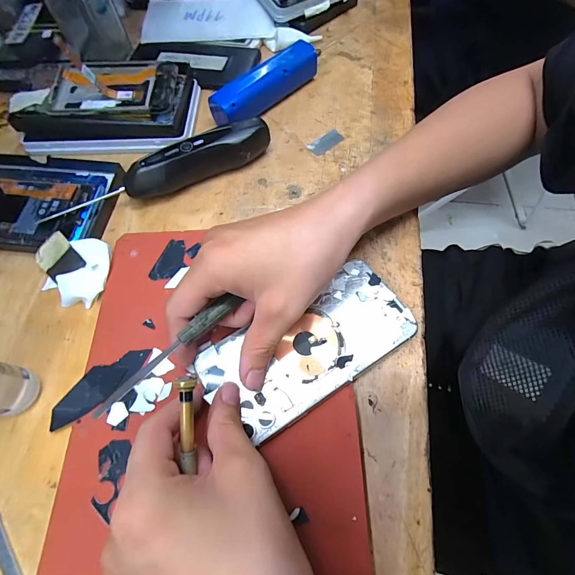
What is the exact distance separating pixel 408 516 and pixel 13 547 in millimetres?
251

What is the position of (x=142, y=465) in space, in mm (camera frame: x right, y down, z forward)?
(-69, 84, 156)

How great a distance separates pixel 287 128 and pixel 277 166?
53mm

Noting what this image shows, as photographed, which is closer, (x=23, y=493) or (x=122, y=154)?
(x=23, y=493)

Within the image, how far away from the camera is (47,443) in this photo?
0.237 meters

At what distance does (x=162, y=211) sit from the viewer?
31.8 cm

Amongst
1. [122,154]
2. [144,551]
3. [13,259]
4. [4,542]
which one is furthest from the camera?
[122,154]

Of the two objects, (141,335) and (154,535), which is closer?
(154,535)

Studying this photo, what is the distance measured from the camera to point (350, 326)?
0.246 metres

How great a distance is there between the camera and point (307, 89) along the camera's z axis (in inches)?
14.99

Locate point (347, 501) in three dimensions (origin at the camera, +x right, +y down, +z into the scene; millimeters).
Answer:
(38, 135, 209)

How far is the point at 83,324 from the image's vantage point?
272mm

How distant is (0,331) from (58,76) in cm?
27.1

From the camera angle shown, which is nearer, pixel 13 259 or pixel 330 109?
pixel 13 259

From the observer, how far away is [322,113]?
0.364 m

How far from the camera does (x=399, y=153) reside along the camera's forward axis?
244mm

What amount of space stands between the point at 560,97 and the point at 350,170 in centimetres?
16.6

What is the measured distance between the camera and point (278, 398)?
8.98 inches

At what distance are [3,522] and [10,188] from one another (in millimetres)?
285

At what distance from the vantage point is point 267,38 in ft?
1.372

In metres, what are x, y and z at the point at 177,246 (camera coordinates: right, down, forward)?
(-0.097, -0.037, 0.292)

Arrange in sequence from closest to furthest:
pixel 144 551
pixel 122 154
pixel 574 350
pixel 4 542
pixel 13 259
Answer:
pixel 144 551 < pixel 4 542 < pixel 574 350 < pixel 13 259 < pixel 122 154

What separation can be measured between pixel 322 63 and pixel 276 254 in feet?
1.078
